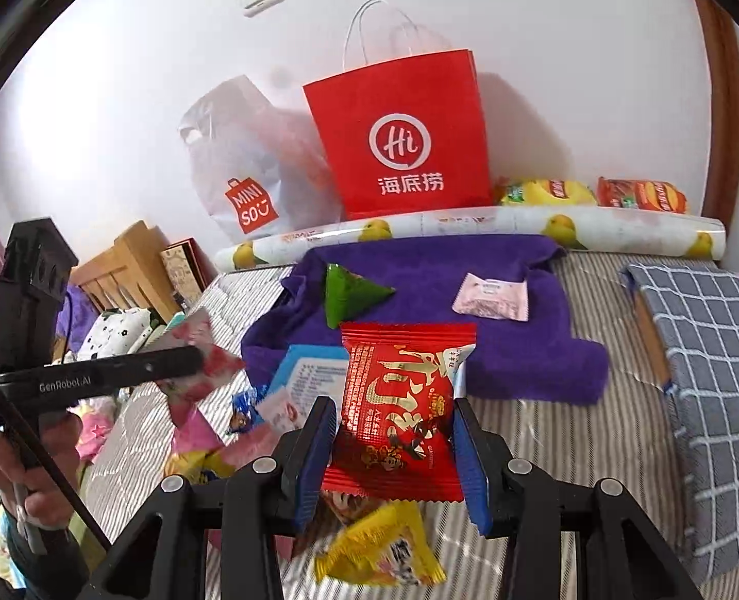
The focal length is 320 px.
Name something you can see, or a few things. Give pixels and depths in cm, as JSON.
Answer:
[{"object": "purple towel", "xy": [438, 278], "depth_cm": 38.6}, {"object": "red foil snack pack", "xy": [402, 407], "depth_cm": 10.3}, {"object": "green packet", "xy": [350, 296], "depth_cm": 35.6}, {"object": "striped bed", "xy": [567, 438], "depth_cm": 19.8}]

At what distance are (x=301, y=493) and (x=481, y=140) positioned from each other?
41.5 cm

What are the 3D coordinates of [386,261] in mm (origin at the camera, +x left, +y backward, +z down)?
(-23, -427, -52)

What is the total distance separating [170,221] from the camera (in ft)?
2.623

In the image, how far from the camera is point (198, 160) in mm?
434

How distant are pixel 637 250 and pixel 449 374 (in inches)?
15.81

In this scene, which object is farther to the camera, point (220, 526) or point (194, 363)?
point (194, 363)

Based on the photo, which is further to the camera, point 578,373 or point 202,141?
point 202,141

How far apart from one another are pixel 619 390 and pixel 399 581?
0.783 feet

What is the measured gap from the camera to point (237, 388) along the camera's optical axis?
13.45 inches

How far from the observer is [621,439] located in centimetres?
17.6

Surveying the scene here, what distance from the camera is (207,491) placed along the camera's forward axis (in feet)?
0.218

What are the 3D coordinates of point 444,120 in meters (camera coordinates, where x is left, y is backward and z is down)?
(-0.090, -0.351, -0.231)

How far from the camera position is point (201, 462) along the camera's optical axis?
0.207m

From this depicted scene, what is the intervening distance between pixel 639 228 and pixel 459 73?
303mm

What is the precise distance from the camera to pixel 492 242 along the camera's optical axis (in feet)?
1.217

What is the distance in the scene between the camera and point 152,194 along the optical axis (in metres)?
0.746

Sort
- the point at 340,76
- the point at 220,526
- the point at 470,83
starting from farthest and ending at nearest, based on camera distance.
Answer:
the point at 340,76 > the point at 470,83 > the point at 220,526
